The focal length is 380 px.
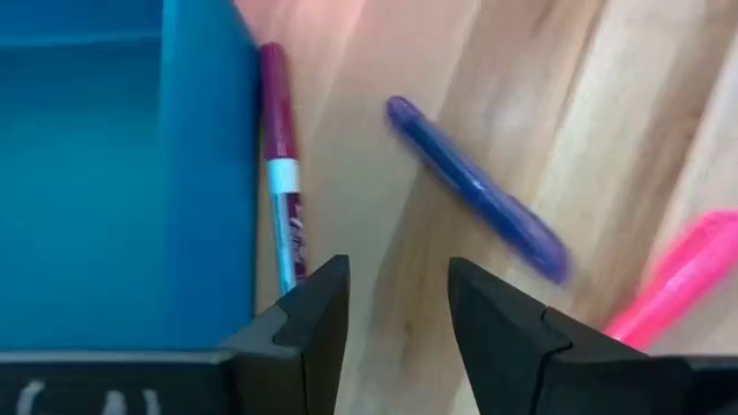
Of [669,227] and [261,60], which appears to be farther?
[261,60]

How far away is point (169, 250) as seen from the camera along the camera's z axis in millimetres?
95

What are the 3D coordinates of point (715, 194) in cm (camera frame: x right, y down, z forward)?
(12.1, -0.5, 13.0)

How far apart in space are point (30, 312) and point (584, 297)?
0.762ft

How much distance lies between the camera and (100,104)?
0.549 ft

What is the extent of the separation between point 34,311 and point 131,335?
0.050 meters

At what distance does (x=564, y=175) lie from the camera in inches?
5.42

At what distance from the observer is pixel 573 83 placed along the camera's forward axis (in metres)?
0.139

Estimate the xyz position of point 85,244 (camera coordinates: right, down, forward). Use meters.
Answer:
(-0.125, 0.016, 0.165)

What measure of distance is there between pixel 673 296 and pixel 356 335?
11.0 cm

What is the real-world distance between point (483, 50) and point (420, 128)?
39mm

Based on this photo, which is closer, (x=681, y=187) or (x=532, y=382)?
(x=532, y=382)

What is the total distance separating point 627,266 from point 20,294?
253 millimetres

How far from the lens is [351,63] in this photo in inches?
5.99

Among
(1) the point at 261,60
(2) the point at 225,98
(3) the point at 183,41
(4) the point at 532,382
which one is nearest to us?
(4) the point at 532,382

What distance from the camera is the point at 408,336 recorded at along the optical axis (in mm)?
143

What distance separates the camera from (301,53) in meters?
0.155

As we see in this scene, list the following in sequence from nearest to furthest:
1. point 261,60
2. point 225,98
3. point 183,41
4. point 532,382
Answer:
point 532,382 → point 183,41 → point 225,98 → point 261,60

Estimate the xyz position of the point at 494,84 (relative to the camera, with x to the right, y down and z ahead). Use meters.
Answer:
(0.048, -0.047, 0.143)

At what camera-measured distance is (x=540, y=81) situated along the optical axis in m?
0.141

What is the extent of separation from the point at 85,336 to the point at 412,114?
0.168 m

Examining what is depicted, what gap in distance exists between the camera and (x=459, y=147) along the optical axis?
0.472ft
